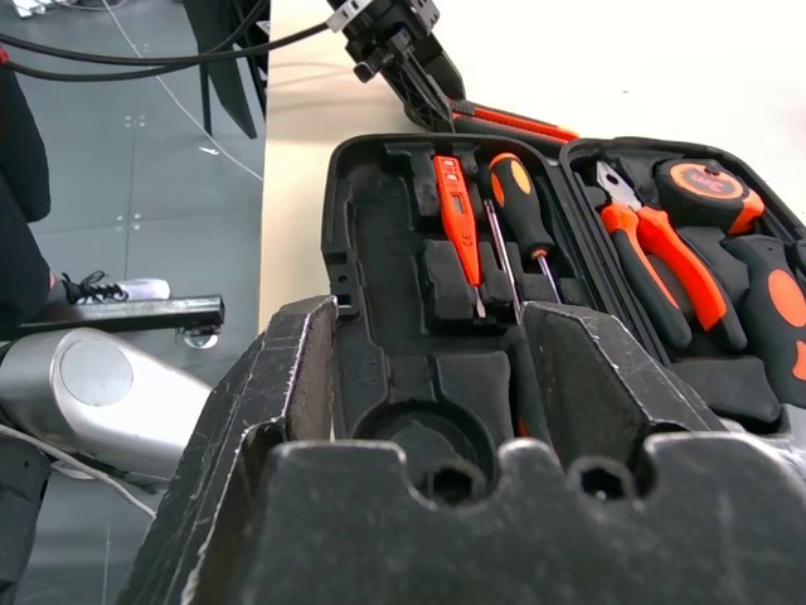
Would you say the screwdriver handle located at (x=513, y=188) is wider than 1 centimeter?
Yes
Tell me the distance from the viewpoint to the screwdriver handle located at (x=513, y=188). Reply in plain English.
The z-distance from the camera to the screwdriver handle located at (x=513, y=188) is 30.3 centimeters.
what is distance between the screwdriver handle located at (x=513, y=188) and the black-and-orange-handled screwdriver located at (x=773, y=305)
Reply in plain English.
Going straight from the screwdriver handle located at (x=513, y=188) to the black-and-orange-handled screwdriver located at (x=773, y=305) covers 15.0 centimeters.
